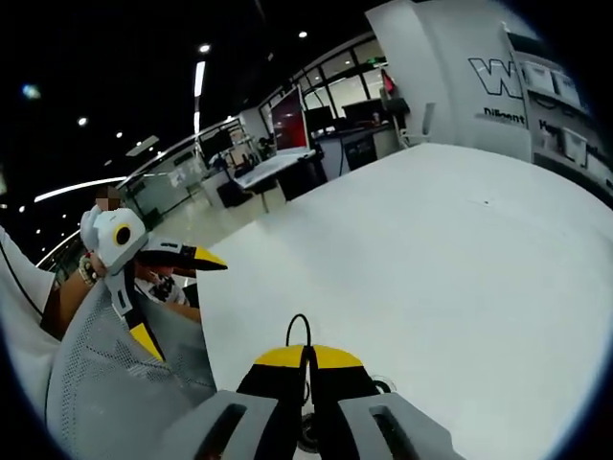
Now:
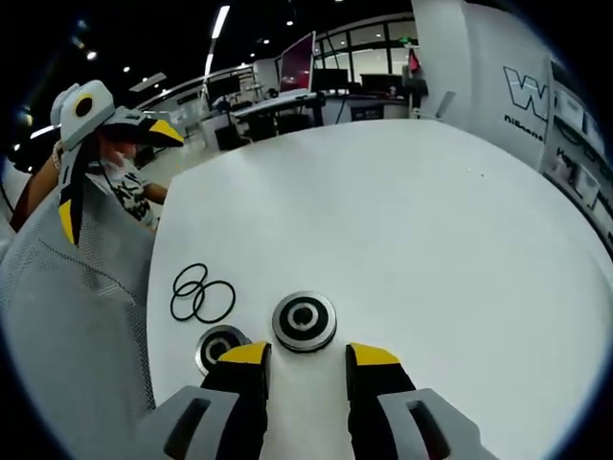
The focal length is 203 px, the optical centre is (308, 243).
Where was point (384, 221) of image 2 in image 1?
[411, 288]
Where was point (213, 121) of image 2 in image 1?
[212, 179]
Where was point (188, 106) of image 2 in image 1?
[185, 166]
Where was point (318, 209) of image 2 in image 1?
[353, 288]
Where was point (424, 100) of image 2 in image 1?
[408, 118]
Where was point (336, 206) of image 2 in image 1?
[368, 281]
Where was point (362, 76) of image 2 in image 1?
[344, 108]
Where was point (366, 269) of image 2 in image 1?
[405, 337]
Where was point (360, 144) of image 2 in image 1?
[369, 199]
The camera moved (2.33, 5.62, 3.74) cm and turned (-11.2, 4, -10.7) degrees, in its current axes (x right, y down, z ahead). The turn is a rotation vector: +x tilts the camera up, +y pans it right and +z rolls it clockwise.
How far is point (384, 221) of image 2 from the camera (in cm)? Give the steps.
Same point in image 1: (411, 288)
Lens distortion: too large to triangulate
Depth ≈ 21.0 cm
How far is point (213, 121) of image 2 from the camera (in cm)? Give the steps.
Same point in image 1: (212, 179)
Lens distortion: too large to triangulate
Depth ≈ 282.3 cm
